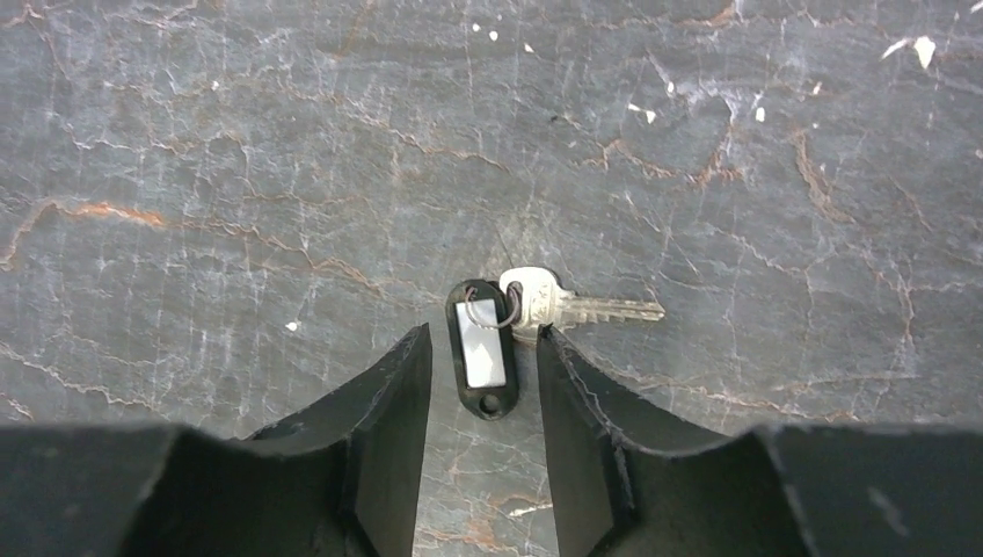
<question>Which direction should the gripper move sideways to give the toothed silver key a wide berth?</question>
<answer>left</answer>
<question>If the gripper kept going straight, would its path pass within 1.2 inches of the black tag? True or false?</question>
<answer>true</answer>
